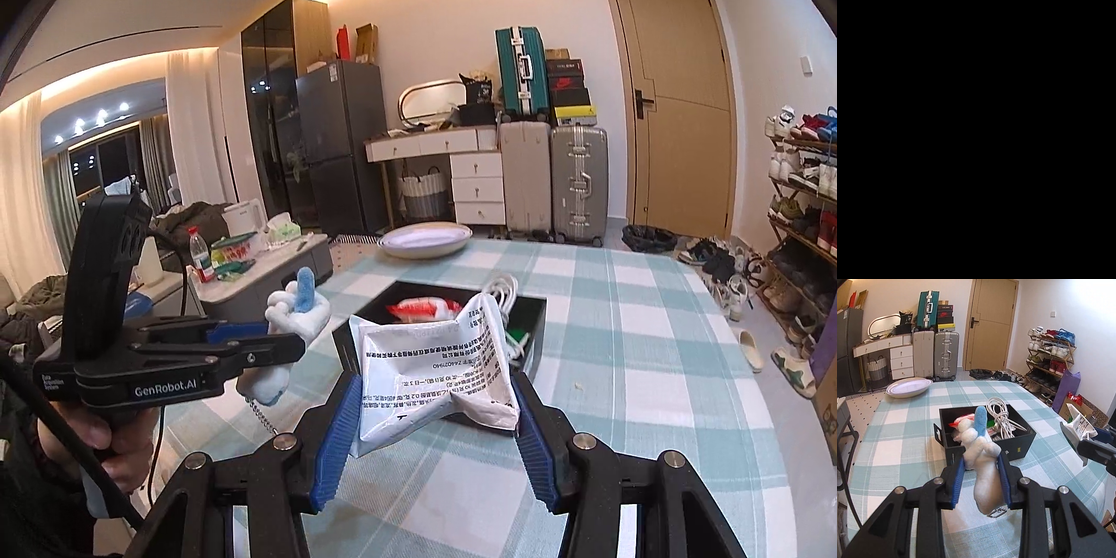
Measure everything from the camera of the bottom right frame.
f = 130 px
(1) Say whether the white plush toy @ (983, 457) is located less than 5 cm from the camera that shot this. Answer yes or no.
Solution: no
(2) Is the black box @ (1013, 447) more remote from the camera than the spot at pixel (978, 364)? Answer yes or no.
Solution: no
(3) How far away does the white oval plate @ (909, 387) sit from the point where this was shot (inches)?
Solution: 20.1 in
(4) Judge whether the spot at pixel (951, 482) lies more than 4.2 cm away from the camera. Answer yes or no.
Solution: yes
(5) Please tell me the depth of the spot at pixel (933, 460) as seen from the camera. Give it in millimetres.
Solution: 255 mm
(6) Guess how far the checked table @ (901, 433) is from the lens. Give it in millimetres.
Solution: 304 mm
